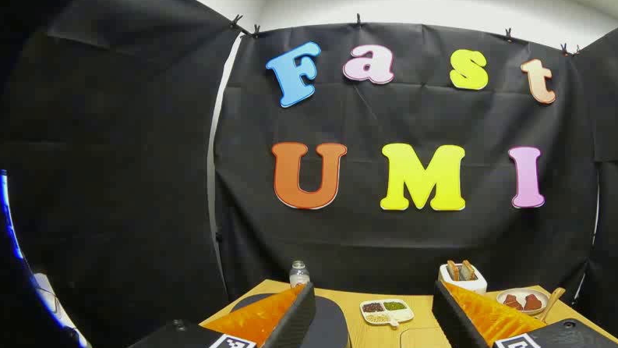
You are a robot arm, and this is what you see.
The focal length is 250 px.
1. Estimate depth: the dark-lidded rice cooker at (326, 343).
Roughly 341 mm from the viewpoint.
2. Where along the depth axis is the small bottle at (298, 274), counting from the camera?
It's about 709 mm away.
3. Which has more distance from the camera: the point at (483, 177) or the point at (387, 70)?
The point at (387, 70) sits farther back.
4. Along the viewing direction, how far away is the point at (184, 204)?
It's roughly 935 mm from the lens.
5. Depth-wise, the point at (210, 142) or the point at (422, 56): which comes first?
Going with the point at (422, 56).
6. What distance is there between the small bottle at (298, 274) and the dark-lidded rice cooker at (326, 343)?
Roughly 372 mm in a straight line.
